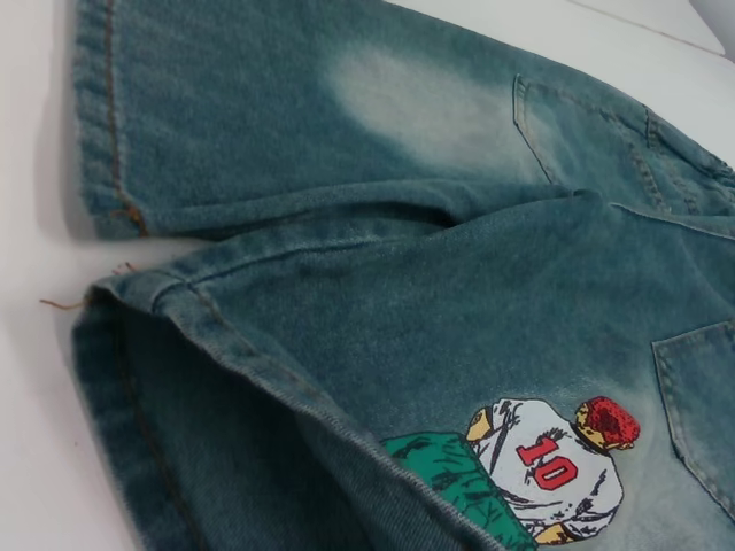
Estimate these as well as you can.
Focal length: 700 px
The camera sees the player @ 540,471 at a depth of 25.6cm.
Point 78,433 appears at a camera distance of 18.4cm.
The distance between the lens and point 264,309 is 22.7cm.
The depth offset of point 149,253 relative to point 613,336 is -10.4cm.
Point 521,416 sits 26.9cm from the camera.
